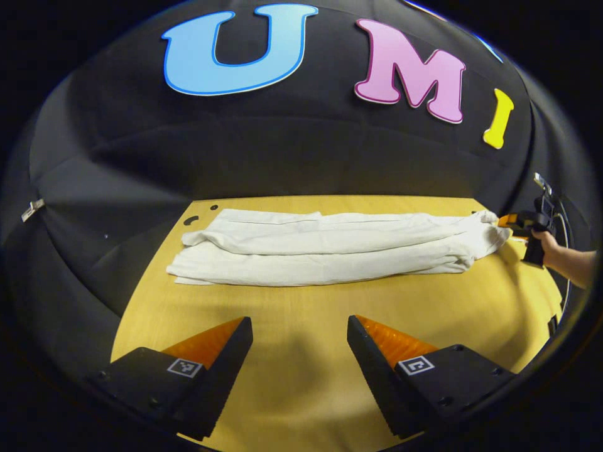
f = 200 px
Pixel (241, 88) and pixel (282, 178): distance, in inches? A rough figure will do. Digits only.
11
Which object, pixel (306, 213) or pixel (401, 293), has more distance to the camera?
pixel (306, 213)
Which object has the greater depth, pixel (342, 88) or pixel (456, 153)?
pixel (456, 153)
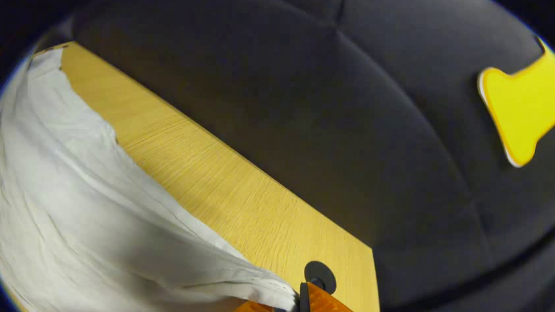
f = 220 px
Pixel (365, 104) and pixel (314, 302): distance, in inches? A rough figure will do. Digits only.
9
Which object, pixel (365, 104) or pixel (166, 200), has more distance to the camera?
pixel (365, 104)
Which object has the greater depth, pixel (225, 160) or pixel (204, 204)?
pixel (225, 160)
